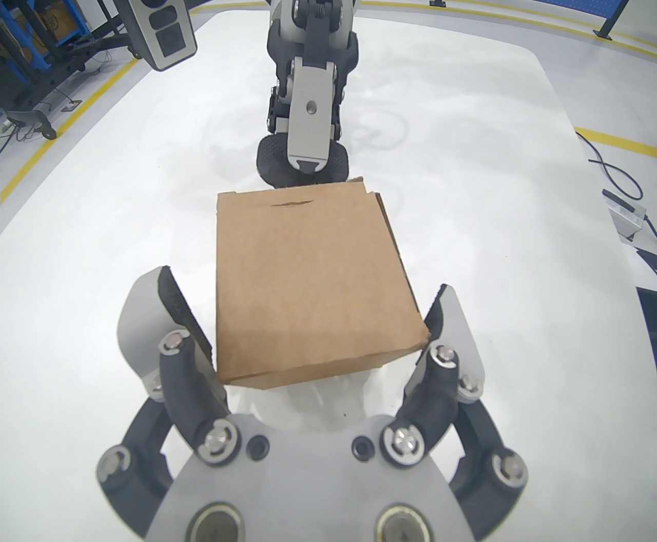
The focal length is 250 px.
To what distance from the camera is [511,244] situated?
20.7 cm

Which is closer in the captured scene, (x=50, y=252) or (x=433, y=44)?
(x=50, y=252)

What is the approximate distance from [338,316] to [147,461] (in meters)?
0.07

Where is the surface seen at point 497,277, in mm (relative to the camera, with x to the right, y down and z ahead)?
(148, 2, 194)

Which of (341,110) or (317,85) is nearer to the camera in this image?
(317,85)

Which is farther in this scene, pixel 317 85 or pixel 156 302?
pixel 317 85

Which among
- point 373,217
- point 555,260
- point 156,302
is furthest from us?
point 555,260

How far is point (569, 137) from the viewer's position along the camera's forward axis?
0.894ft

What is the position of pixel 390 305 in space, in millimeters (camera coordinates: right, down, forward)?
(31, 12, 100)

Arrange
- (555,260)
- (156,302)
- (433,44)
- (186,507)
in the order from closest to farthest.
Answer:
(186,507) < (156,302) < (555,260) < (433,44)

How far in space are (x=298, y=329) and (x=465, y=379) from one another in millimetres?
59

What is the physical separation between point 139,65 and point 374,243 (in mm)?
2591

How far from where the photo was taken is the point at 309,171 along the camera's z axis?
0.14 m

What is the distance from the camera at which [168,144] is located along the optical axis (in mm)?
268

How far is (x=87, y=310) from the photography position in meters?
0.18

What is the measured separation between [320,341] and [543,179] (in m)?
0.31

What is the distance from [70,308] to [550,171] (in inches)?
18.65

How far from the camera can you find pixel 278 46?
124mm

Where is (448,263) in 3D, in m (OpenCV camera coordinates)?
(0.110, -0.010, 0.199)

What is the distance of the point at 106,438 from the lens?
5.66 inches

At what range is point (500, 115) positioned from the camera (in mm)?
289

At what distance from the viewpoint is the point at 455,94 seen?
0.31m

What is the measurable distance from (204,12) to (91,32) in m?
1.03
